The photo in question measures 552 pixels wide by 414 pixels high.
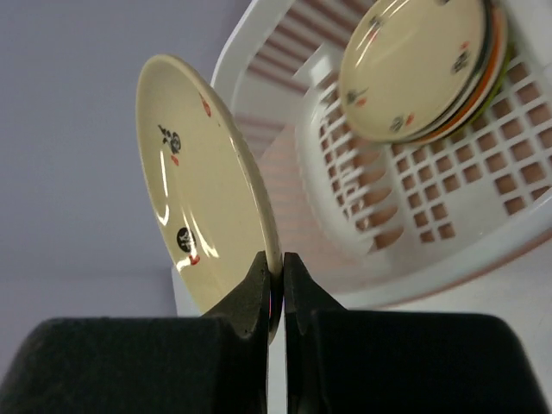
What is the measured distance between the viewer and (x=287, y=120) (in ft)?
1.564

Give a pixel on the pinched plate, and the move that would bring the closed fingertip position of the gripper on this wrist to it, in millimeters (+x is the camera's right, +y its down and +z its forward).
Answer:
[208, 191], offset (-41, -34, 56)

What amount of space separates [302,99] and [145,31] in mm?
206

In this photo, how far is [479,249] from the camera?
0.180 metres

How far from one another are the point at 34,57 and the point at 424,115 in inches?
16.80

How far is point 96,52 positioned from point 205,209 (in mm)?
308

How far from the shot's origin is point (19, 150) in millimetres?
491

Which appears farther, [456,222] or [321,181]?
[321,181]

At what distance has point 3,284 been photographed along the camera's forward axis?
2.608 ft

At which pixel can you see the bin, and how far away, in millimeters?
[345, 181], 427 millimeters

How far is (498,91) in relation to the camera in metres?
0.304

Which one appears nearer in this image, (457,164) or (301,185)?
(457,164)

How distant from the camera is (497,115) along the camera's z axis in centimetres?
30.4

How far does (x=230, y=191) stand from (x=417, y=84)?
232 mm

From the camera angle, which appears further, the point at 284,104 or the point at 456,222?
the point at 284,104

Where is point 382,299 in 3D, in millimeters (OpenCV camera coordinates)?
(67, 59, 221)

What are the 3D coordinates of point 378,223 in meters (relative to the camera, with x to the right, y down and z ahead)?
(0.114, 0.017, 0.393)

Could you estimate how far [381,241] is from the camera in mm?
385

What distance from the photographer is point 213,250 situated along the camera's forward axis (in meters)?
0.220
